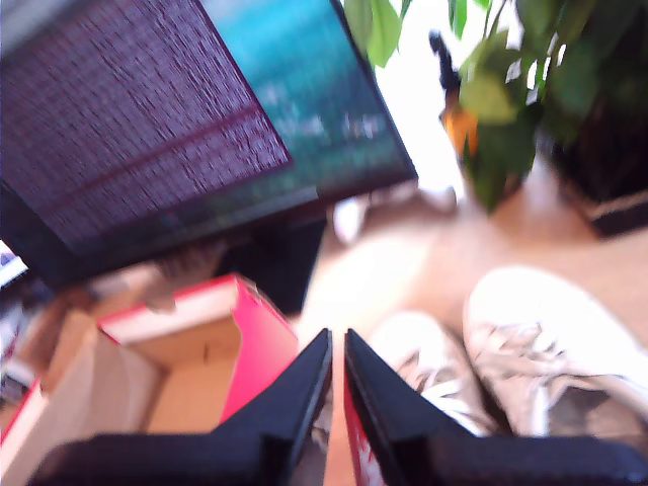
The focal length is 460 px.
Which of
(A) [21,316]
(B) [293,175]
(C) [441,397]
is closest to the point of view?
(C) [441,397]

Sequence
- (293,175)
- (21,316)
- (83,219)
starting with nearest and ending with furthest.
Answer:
1. (293,175)
2. (83,219)
3. (21,316)

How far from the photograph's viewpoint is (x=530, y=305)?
0.325 metres

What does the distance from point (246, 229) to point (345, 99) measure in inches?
7.44

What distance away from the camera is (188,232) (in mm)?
524

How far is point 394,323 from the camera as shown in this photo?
0.418m

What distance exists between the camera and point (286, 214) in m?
0.475

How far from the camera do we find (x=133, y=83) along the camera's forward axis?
41.9 cm

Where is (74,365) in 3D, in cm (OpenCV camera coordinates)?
(-27.2, 13.0, 49.4)

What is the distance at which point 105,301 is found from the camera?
2.686 feet

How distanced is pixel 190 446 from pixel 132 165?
18.72 inches

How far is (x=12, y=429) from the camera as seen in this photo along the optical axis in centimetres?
58.3

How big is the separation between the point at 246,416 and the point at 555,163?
0.458 metres

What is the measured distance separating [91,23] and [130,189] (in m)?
0.169

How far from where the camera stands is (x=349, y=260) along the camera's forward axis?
0.562 metres

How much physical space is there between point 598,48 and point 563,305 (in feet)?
0.558

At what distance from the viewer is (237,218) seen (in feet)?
1.619

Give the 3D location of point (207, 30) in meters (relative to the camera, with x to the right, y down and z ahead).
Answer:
(-0.099, -0.172, 0.374)

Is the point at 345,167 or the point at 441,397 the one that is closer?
the point at 441,397

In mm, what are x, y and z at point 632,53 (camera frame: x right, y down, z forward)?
(216, -136, 329)

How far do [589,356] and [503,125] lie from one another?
0.200 meters

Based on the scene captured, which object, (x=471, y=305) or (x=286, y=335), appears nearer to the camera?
(x=471, y=305)

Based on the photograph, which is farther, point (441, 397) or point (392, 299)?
point (392, 299)
